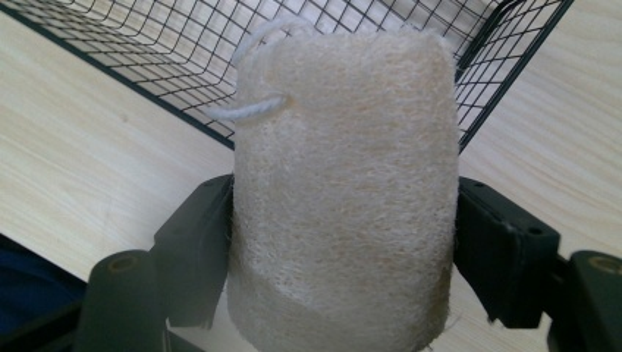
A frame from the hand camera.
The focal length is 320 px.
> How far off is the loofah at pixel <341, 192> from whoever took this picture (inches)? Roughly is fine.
3 in
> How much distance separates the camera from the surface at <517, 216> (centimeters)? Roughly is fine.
7 cm
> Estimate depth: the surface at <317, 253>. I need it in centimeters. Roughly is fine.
7 cm
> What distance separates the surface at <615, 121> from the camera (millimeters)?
207 mm
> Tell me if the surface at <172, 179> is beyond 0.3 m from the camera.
No
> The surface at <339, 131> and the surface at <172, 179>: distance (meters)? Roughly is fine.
0.21 m
